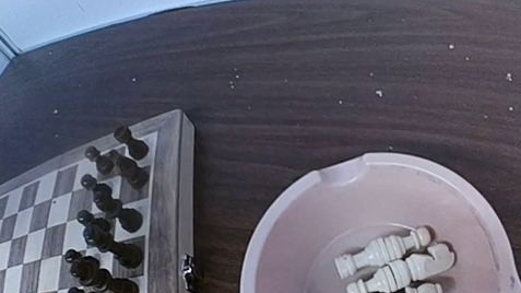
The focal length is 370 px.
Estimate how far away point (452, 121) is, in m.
0.26
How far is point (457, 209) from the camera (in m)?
0.18
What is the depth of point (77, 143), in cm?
36.7
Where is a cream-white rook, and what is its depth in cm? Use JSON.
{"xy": [391, 248], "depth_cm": 21.0}
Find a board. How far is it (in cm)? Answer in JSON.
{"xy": [22, 279], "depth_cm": 26.4}
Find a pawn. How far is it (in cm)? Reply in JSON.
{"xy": [99, 162], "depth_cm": 28.2}
